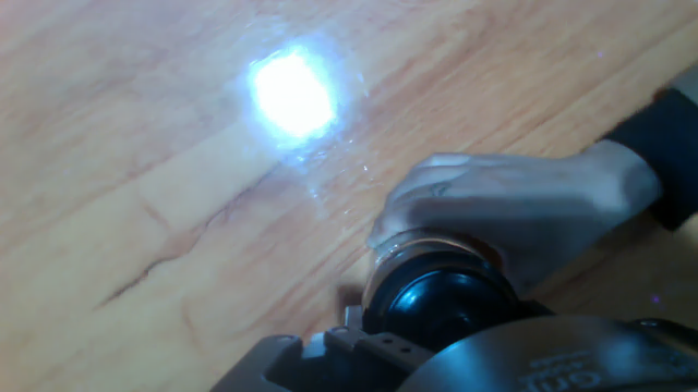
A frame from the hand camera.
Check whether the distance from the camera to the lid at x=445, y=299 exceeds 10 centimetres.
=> Yes.
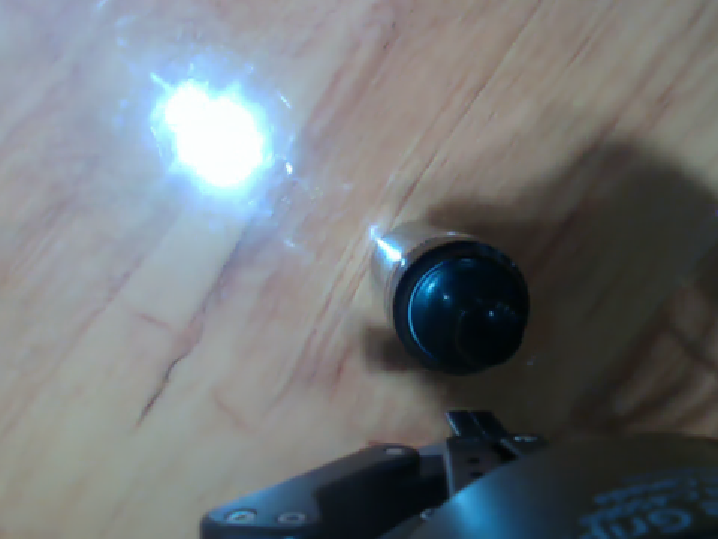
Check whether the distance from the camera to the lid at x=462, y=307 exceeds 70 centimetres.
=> No.
